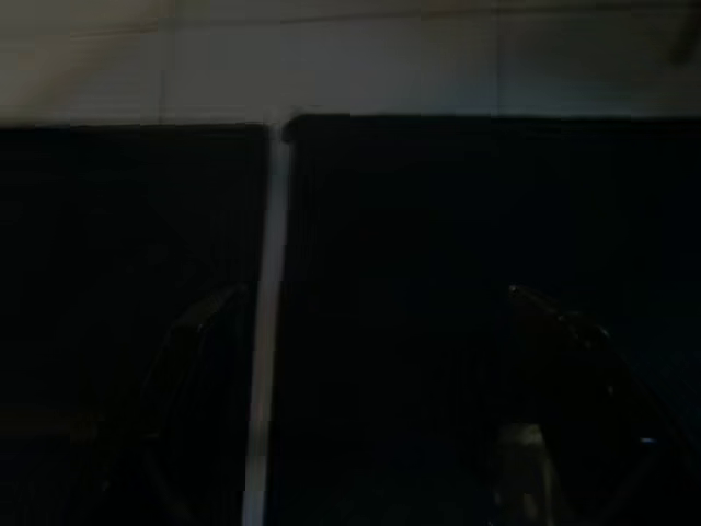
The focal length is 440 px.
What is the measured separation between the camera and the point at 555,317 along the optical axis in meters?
0.086

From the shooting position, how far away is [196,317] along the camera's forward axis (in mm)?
83

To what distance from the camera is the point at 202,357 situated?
77 mm

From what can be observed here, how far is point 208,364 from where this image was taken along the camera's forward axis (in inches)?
3.16

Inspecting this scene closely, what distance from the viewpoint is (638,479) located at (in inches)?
2.50

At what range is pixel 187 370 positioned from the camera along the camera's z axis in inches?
2.85
